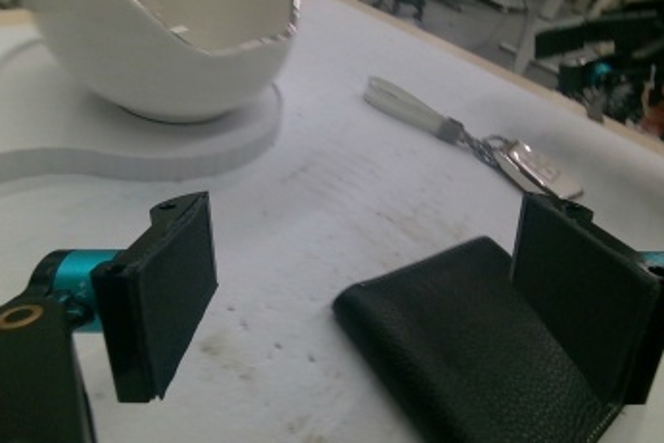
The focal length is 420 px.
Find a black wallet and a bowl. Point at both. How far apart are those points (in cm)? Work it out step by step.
Black wallet: at (511, 344), depth ≈ 17.7 cm
Bowl: at (175, 46), depth ≈ 18.2 cm
Gap in the image plane ≈ 19.4 cm
Depth gap = 18.2 - 17.7 = 0.5 cm
Straight-line distance = √(gap in the image plane² + depth gap²) = √(19.4² + 0.5²) = 19.4 cm
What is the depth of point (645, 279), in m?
0.066
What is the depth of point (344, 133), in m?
0.305
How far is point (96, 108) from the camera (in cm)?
23.1
